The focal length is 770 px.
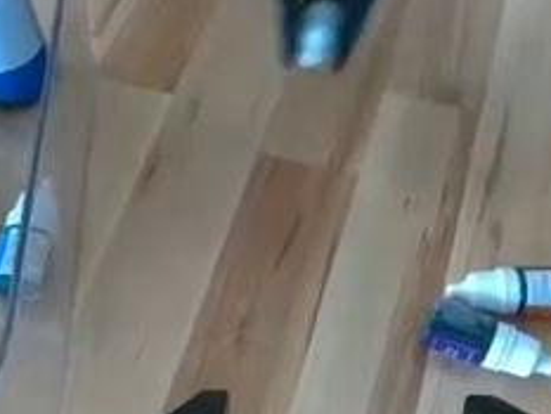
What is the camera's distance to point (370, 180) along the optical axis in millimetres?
331

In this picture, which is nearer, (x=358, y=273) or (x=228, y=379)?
(x=228, y=379)

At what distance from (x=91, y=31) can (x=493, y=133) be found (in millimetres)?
192

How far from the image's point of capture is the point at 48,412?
0.274m

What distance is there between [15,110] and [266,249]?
0.433 feet

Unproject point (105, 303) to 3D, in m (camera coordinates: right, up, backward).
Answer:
(-0.066, -0.038, -0.298)

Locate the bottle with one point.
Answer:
(320, 22)

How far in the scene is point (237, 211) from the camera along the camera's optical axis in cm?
32.2

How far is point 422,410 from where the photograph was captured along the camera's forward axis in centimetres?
27.6

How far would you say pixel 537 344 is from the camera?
27.7 cm

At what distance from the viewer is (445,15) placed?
1.257 feet

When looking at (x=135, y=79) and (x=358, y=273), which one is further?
(x=135, y=79)

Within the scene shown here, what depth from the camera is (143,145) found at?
0.340 meters

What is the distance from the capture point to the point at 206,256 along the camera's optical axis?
310 millimetres

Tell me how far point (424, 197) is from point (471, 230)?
0.080 feet

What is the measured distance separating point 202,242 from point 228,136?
55mm

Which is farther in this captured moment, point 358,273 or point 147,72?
point 147,72

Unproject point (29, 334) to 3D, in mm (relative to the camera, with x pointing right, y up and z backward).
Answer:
(-94, -49, -291)
